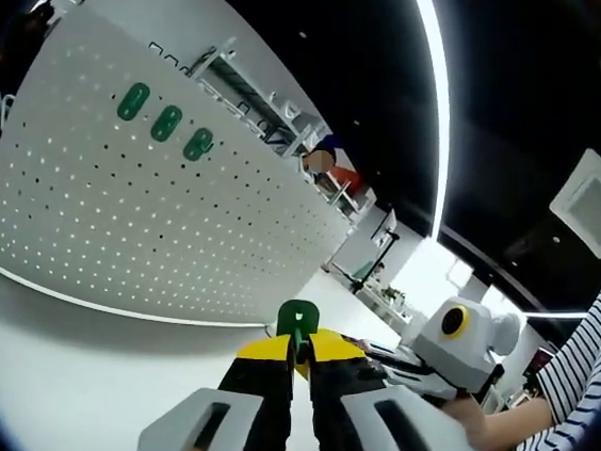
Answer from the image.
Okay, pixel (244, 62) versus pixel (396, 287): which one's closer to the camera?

Pixel (244, 62).

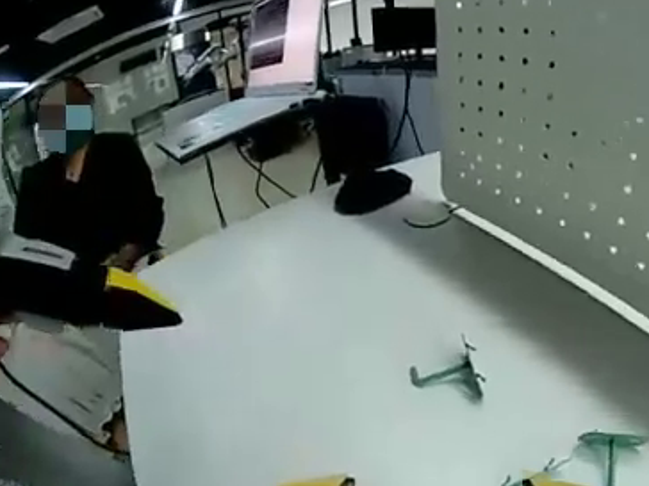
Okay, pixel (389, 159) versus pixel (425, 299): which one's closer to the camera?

Pixel (425, 299).

